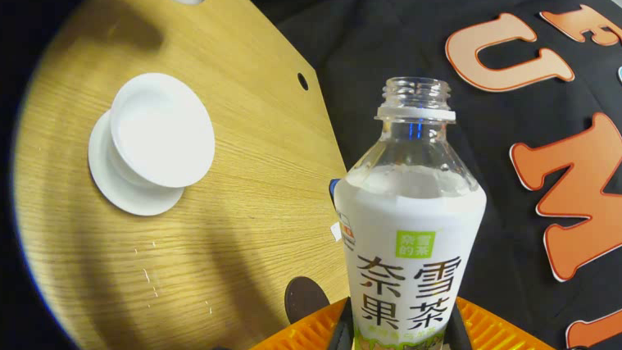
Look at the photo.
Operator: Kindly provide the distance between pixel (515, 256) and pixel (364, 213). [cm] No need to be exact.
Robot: 51
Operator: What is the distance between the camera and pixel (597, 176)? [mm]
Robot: 297
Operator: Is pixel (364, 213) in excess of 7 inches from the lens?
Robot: no
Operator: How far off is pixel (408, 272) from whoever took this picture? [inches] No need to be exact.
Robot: 3
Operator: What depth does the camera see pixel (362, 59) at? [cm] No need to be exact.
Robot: 61
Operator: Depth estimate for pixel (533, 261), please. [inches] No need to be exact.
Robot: 14
